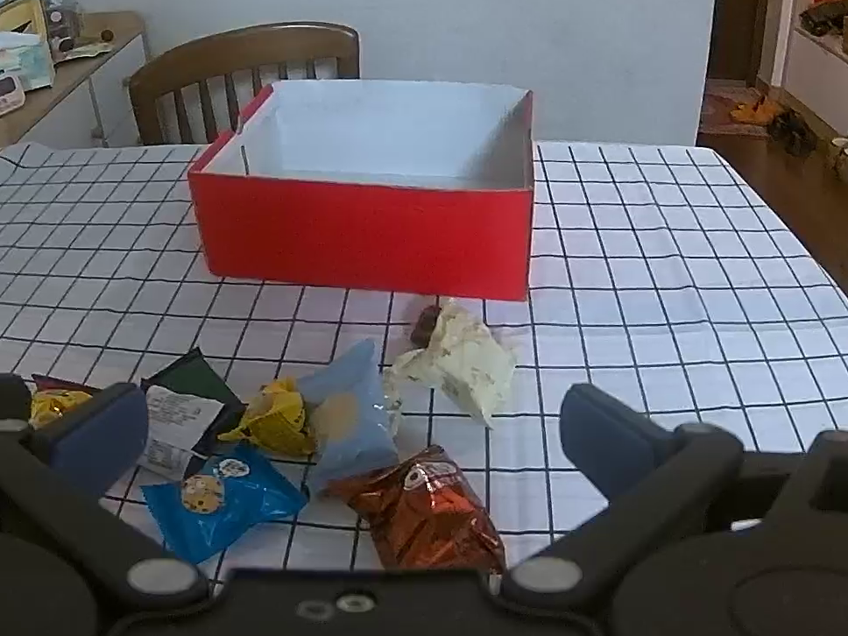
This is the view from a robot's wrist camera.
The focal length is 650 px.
[request] If the image were mistakenly rotated a full 360 degrees, which side of centre would the blue cookie packet @ (x=237, y=491) land on, right or left?
[reply] left
[request] Taking x to grow rightward, would the offset dx = x_object - x_centre for the blue cookie packet @ (x=237, y=491) be positive or negative?
[reply] negative
[request] Turn the image upside down: which of the yellow packet @ (x=276, y=416) or the brown foil packet @ (x=427, y=519) would now appear higher?
[reply] the brown foil packet
[request] After rotating the image 360 degrees, is the yellow packet @ (x=276, y=416) on the left or right of the brown foil packet @ (x=427, y=519)?
[reply] left
[request] If a report wrongly lists one of the red box @ (x=373, y=148) or the blue cookie packet @ (x=237, y=491) as the larger, which one does it list?
[reply] the blue cookie packet
[request] If both were moved onto an empty tray, which would take up more of its surface, the red box @ (x=373, y=148) or the blue cookie packet @ (x=237, y=491)?
[reply] the red box
